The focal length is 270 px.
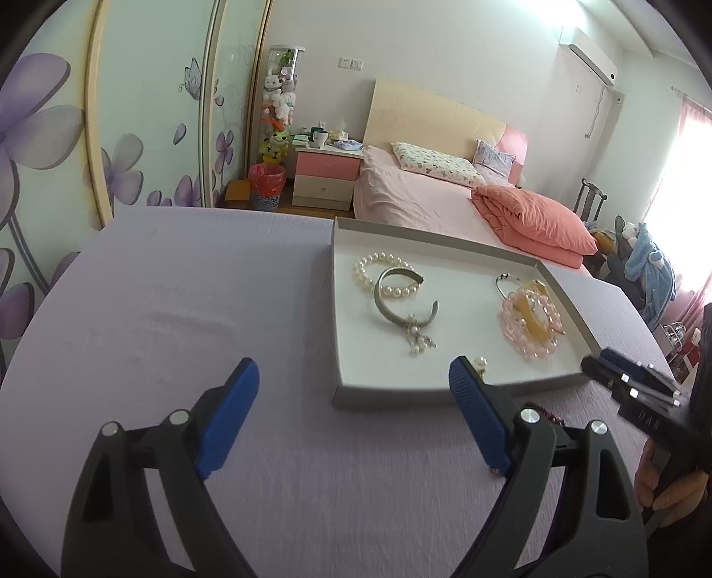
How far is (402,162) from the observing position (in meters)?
1.64

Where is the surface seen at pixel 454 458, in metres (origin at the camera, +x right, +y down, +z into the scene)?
(0.071, 0.121, 0.160)

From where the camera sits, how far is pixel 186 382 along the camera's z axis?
6.38 inches

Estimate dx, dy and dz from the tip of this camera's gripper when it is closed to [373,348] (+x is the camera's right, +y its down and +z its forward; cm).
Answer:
(1.6, 1.3, 9.1)

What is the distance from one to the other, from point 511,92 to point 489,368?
2606 millimetres

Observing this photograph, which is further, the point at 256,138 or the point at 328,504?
the point at 256,138

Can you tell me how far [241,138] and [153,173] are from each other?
1.13 metres

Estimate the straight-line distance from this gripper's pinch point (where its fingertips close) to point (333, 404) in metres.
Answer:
0.06

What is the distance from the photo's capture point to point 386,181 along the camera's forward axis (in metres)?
1.44

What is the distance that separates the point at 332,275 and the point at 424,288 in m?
0.11

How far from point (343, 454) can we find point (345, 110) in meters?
2.18

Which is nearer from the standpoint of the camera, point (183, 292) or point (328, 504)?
point (328, 504)

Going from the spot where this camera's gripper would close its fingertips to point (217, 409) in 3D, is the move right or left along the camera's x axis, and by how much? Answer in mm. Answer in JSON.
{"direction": "left", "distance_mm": 44}

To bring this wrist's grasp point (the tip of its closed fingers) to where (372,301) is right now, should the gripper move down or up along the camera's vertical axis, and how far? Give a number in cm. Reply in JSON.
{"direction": "up", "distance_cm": 2.4}

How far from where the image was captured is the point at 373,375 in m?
0.20

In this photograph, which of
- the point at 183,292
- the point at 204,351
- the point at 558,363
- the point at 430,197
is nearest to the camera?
the point at 204,351

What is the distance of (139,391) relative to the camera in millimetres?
143

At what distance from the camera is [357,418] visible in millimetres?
175

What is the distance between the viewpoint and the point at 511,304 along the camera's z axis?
0.28 metres

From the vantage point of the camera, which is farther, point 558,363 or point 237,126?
point 237,126

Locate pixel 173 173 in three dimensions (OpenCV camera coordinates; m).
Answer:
(-0.748, -0.483, 0.871)

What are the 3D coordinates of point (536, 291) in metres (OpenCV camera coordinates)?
(0.220, 0.002, 0.278)

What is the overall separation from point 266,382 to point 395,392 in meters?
0.09

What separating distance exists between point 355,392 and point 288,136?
198.7cm

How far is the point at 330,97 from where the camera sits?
5.504 feet

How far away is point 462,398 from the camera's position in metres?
0.10

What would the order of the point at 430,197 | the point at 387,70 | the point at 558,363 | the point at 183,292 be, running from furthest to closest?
the point at 387,70
the point at 430,197
the point at 558,363
the point at 183,292
